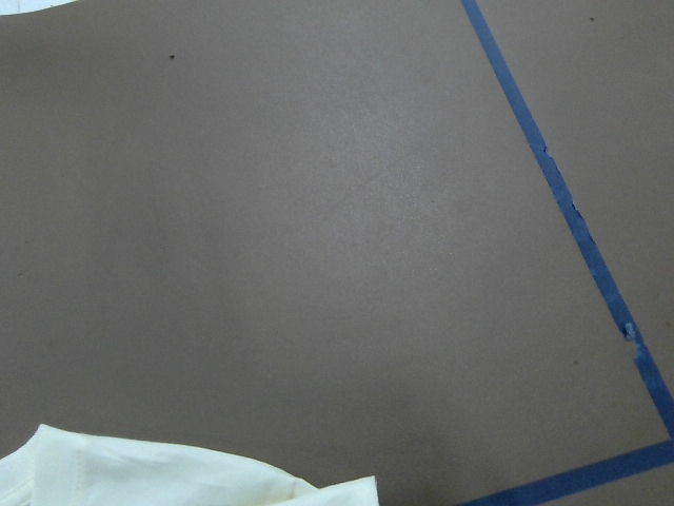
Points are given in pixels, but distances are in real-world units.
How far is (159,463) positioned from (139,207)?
0.150 meters

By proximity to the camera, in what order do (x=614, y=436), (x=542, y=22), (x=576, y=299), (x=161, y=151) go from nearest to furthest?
(x=614, y=436) < (x=576, y=299) < (x=161, y=151) < (x=542, y=22)

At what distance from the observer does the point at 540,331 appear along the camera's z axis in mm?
262

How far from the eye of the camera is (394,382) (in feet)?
0.844

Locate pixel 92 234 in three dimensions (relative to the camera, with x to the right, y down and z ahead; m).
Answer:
(-0.151, -0.010, 0.298)

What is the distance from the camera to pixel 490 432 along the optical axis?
246 millimetres

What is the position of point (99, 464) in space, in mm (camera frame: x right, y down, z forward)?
(-122, 109, 249)

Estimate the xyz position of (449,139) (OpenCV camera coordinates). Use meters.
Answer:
(0.070, -0.071, 0.309)

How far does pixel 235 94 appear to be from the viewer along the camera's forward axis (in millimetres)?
331

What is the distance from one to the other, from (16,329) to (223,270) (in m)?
0.122

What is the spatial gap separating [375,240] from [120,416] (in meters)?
0.169

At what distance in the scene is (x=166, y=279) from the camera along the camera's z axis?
285mm

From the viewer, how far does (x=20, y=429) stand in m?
0.258

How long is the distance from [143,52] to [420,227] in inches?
9.26

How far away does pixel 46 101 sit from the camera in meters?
0.337

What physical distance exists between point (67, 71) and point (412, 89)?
243mm

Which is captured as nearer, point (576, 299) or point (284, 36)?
point (576, 299)

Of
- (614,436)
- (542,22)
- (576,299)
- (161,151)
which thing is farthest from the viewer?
(542,22)

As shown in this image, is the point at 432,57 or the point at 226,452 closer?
the point at 226,452

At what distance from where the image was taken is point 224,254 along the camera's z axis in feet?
0.947

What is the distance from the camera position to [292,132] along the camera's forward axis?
31.8 centimetres

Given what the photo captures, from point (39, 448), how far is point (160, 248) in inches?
4.82

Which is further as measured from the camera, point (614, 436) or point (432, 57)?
point (432, 57)
